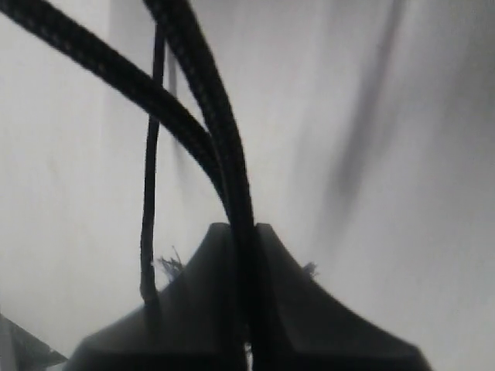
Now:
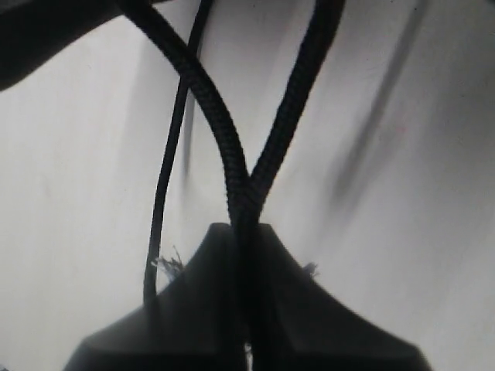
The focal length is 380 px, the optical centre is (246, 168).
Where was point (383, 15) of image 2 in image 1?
out of view
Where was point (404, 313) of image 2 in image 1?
[426, 250]
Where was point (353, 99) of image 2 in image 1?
[340, 15]
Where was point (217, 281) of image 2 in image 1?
on the gripper
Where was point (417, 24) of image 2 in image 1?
out of view
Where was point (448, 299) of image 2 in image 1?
[474, 229]
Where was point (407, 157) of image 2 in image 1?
[409, 73]
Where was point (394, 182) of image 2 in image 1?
[398, 105]
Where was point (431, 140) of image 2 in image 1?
[435, 47]
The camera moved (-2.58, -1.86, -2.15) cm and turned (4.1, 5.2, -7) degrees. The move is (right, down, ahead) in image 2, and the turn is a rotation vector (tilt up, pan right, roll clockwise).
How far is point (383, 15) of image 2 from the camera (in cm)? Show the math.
Match in image 1: out of view, so can't triangulate
Estimated depth: about 22.1 cm
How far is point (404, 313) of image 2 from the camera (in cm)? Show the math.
Match in image 1: (426, 250)
Lens distortion: small
Corrected for the turn = (426, 250) rotated by (-4.1, -5.2, 7) degrees = (376, 294)
Parallax in x = 376 - 404 = -28 px
Pixels from centre = 376 - 246 = 130 px
Depth = (focal length * move right - pixels from centre * move ahead) / parallax = (380 * (-2.58) - 130 * (-2.15)) / (-28) = (-980.4 - (-279.5)) / (-28) = -700.9 / (-28) = 25.0 cm
